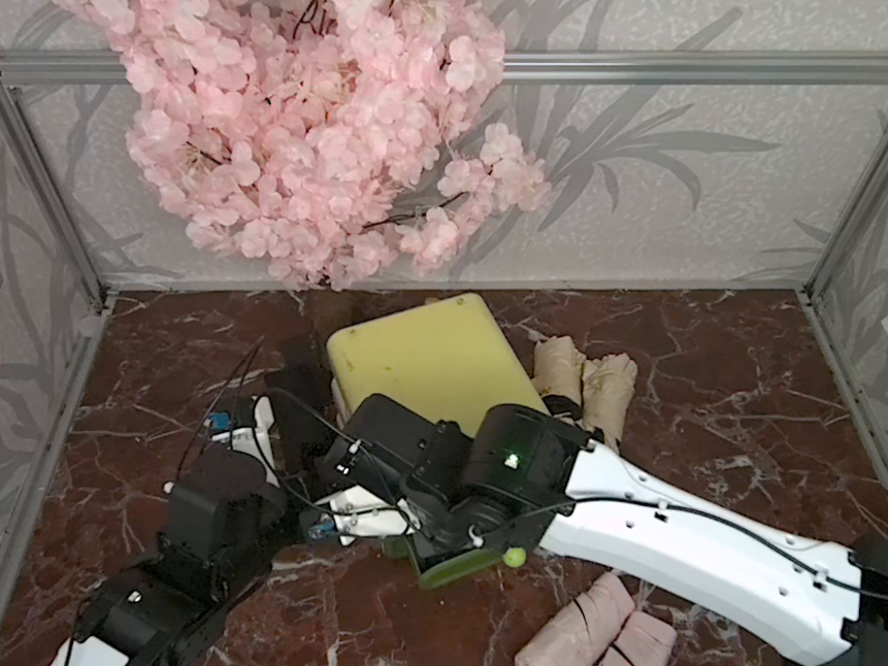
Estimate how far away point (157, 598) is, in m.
0.546
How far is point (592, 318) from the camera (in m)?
1.201
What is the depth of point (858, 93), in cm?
101.6
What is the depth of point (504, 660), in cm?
85.8
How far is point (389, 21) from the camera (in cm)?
64.3
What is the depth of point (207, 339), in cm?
116.8
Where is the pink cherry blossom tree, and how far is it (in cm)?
(326, 95), 71.5 cm
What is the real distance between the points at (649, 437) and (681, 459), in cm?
5.1
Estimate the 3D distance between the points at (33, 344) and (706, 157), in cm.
101.3
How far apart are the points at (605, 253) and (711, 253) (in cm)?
17.2
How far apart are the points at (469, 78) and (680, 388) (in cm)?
64.1
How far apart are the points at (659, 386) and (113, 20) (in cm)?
83.8
